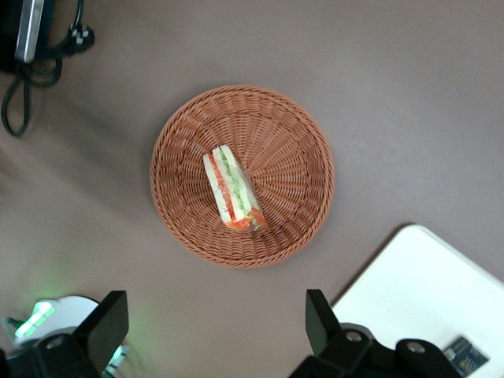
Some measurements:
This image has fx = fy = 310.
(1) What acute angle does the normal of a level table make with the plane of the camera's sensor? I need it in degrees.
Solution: 78
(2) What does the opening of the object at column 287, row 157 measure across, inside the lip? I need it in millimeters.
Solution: 273
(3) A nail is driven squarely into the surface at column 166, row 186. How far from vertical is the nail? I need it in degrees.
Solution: 64
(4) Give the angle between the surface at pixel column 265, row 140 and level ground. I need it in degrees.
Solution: 2
